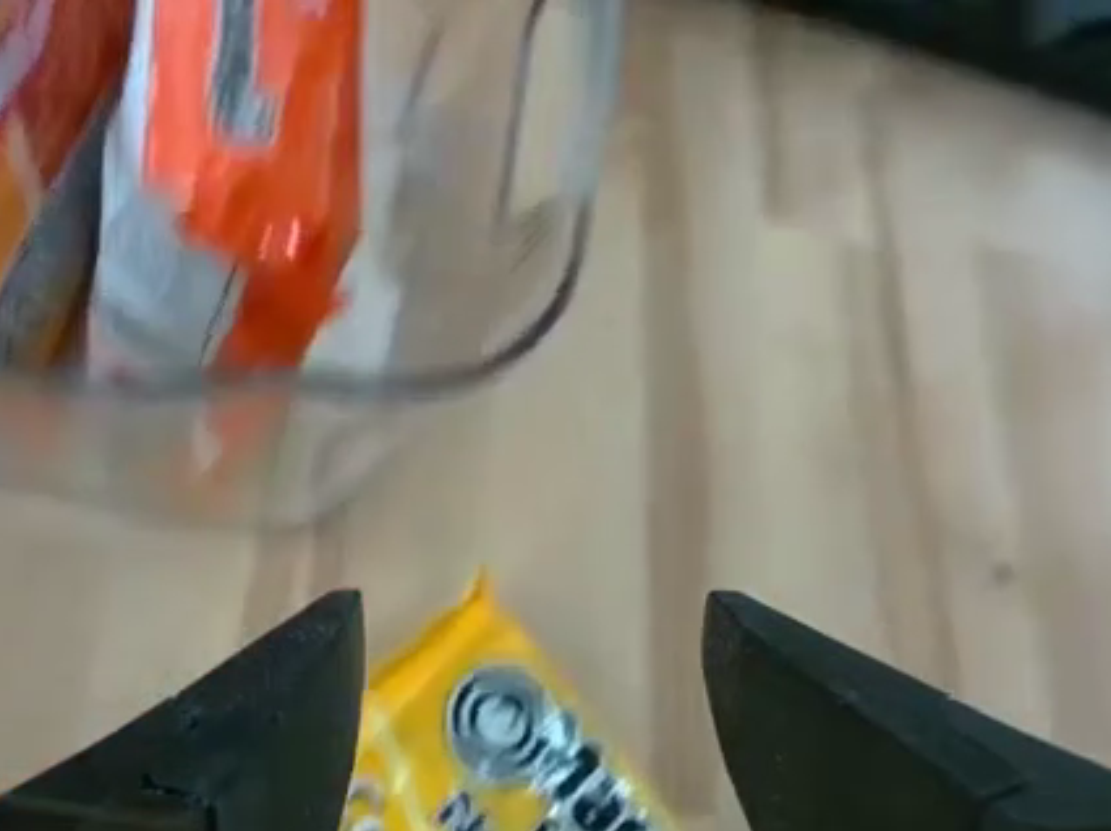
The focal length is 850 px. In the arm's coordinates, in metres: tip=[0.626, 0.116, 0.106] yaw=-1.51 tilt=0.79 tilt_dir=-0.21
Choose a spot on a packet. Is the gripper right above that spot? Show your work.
Packet: pixel (516, 782)
Spot straight below the gripper: (425, 701)
Gap right in the image ≈ 0.019 m
Gap up in the image ≈ -0.015 m
Image right, in the arm's axes = (cos(yaw), sin(yaw)) = (cos(-1.51), sin(-1.51)) = (0.061, -0.998)
Image up, in the arm's axes = (-sin(yaw), cos(yaw)) = (0.998, 0.061)
Move = gap right × image right + gap up × image up = 0.019 × (0.061, -0.998) + (-0.015) × (0.998, 0.061) = (-0.014, -0.020) m
Goal = tip + move = (0.626, 0.116) + (-0.014, -0.020) = (0.612, 0.096) m
Distance to move = √((-0.014)² + (-0.020)²) = 0.024 m
Lined up (within 0.02 m)? 0.024 ≥ 0.02, so no
